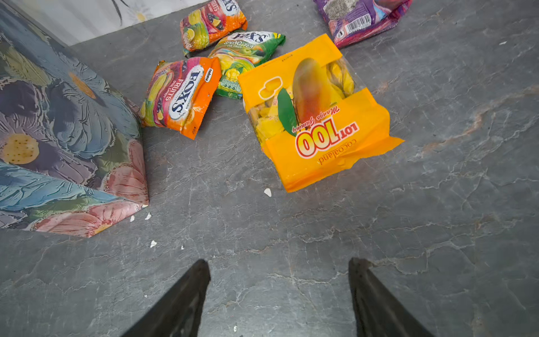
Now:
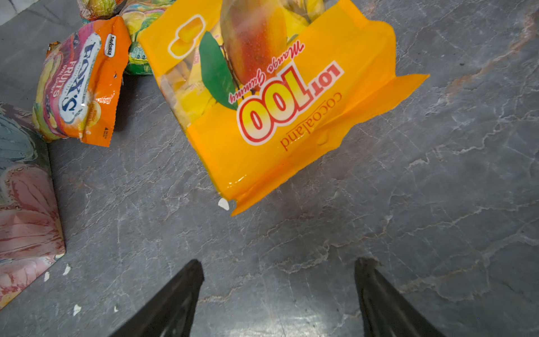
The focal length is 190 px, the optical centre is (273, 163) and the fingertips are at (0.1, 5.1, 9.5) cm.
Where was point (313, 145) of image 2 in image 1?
[335, 165]
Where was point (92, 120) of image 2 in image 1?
[188, 120]
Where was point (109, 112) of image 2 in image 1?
[198, 117]
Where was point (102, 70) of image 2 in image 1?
[201, 89]
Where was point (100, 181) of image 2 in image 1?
[179, 161]
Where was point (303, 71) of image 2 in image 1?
[336, 123]
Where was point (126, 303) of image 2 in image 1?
[190, 245]
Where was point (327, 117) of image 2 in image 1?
[346, 151]
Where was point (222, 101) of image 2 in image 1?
[288, 130]
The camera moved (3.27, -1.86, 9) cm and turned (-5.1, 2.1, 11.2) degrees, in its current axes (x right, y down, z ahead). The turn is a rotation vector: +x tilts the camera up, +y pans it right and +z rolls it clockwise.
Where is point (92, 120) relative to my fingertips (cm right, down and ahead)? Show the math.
Match in image 1: (188, 120)
Lens distortion: small
Corrected for the turn = (188, 120) rotated by (5.1, -2.1, -11.2) degrees = (169, 120)
Disparity in x = 169 − 92 = 77 px
Pixels from centre = 169 − 273 = -104 px
Depth = (focal length × move right − pixels from centre × move ahead) ÷ disparity = (190 × 3.27 − (-104) × 9) ÷ 77 = (621.3 − (-936)) ÷ 77 = 1557.3 ÷ 77 = 20.2 cm
Right of the camera ≈ -19.4 cm
Down from the camera ≈ -4.3 cm
From the fingertips = (right, down, depth) − fingertips = (-19.4, -4.3, 20.2) − (0.1, 5.1, 9.5) = (-19.5, -9.4, 10.7) cm
Between the fingers? no
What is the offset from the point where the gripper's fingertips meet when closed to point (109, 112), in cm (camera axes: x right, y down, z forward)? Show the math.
Match in image 1: (198, 117)
Lens distortion: small
Corrected for the turn = (198, 117) rotated by (5.1, -2.1, -11.2) degrees = (179, 115)
Disparity in x = 179 − 109 = 70 px
Pixels from centre = 179 − 273 = -94 px
Depth = (focal length × move right − pixels from centre × move ahead) ÷ disparity = (190 × 3.27 − (-94) × 9) ÷ 70 = (621.3 − (-846)) ÷ 70 = 1467.3 ÷ 70 = 21.0 cm
Right of the camera ≈ -18.3 cm
Down from the camera ≈ -5.3 cm
From the fingertips = (right, down, depth) − fingertips = (-18.3, -5.3, 21.0) − (0.1, 5.1, 9.5) = (-18.4, -10.4, 11.5) cm
Between the fingers? no
